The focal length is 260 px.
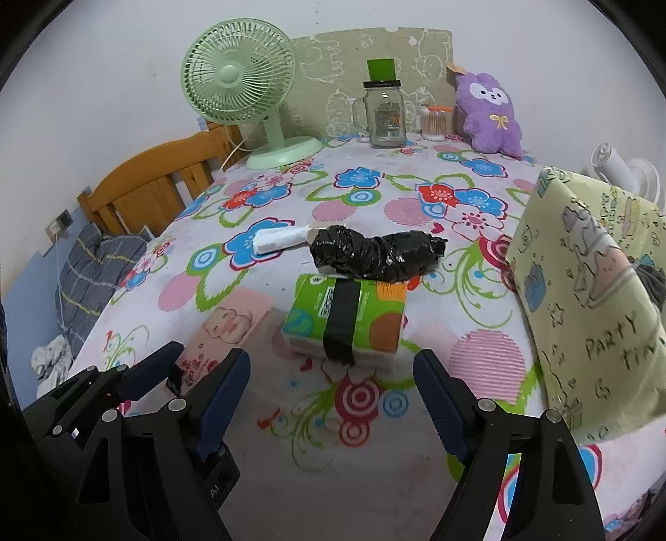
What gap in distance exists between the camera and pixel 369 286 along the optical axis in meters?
0.167

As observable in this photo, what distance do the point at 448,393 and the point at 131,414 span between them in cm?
22.6

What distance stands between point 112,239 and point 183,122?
56.9 centimetres

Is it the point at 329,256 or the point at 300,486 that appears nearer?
the point at 300,486

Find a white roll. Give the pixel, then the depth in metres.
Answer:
[277,239], 0.244 metres

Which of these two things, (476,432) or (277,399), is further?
(277,399)

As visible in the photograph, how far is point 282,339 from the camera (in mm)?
180

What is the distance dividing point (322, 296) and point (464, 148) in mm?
463

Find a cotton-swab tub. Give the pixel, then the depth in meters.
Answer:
(435, 123), 0.433 meters

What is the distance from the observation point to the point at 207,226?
331 mm

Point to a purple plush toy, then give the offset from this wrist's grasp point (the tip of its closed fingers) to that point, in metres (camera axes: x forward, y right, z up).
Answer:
(492, 111), offset (0.214, 0.317, 0.379)

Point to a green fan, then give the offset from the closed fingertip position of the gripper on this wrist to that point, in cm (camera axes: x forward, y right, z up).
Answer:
[236,79], offset (16.6, -15.4, 37.1)

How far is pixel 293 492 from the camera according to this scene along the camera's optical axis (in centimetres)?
10.5

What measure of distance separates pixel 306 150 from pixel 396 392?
0.479m

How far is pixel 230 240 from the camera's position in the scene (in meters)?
0.290

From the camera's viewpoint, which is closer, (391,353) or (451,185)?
(391,353)

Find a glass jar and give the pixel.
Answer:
(384, 111)

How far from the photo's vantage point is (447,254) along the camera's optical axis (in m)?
0.212

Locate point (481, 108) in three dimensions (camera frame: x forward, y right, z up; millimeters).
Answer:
(353, 299, 352)

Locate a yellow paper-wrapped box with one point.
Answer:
(591, 300)

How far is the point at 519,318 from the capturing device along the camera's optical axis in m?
0.153

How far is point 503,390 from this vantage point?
122 millimetres

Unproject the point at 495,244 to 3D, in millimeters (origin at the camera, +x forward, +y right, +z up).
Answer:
(210, 159, 40)
